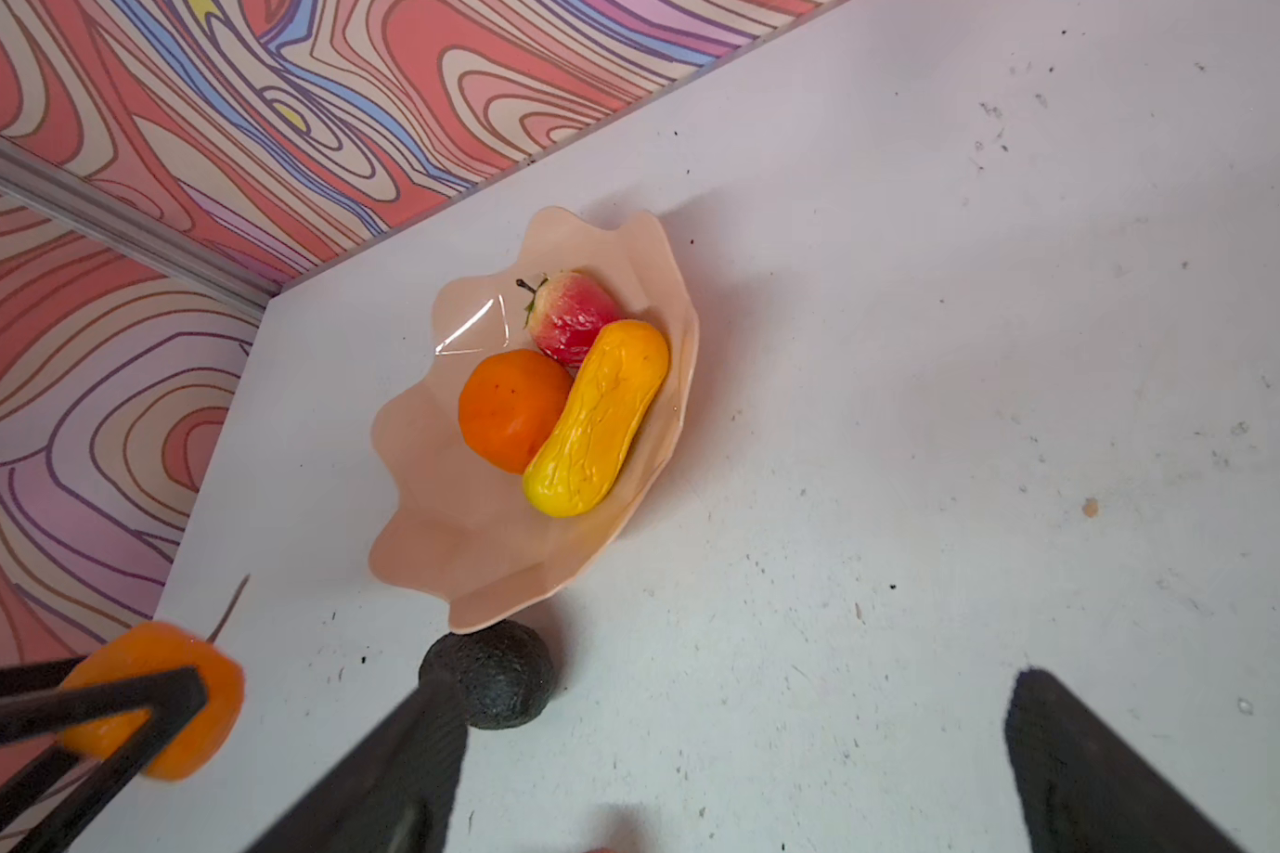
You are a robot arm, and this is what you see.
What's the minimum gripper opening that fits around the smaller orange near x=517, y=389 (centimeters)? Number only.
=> 6.3
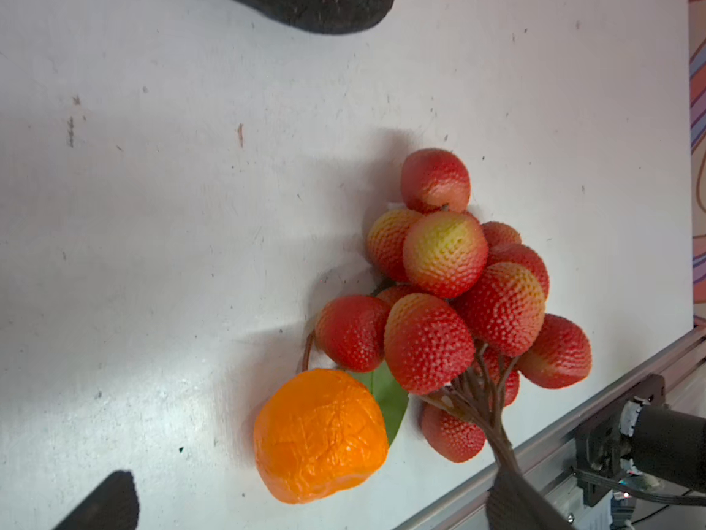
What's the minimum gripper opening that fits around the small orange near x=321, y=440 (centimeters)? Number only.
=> 5.5
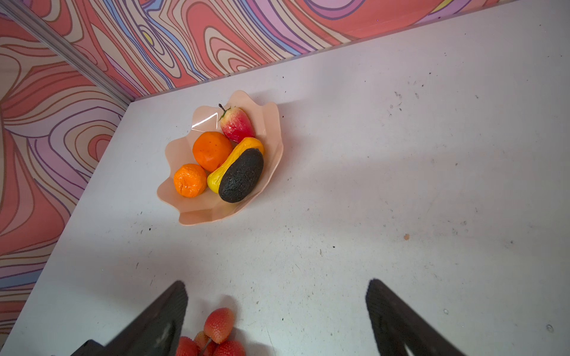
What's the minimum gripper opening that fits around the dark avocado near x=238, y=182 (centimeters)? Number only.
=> 5.0
